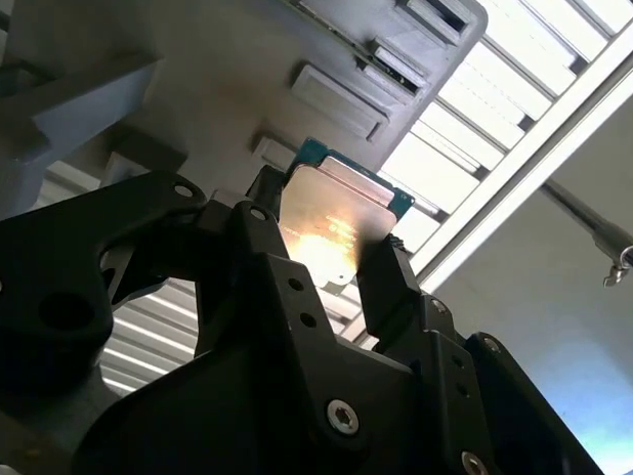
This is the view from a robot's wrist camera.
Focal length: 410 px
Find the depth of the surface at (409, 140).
25.9 centimetres
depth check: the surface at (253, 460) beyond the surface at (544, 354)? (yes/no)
no
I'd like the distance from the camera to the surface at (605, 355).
159.4 centimetres
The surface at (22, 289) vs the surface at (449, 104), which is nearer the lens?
the surface at (22, 289)
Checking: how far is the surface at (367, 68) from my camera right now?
20.7 centimetres
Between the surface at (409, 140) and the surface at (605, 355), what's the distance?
180.3 centimetres
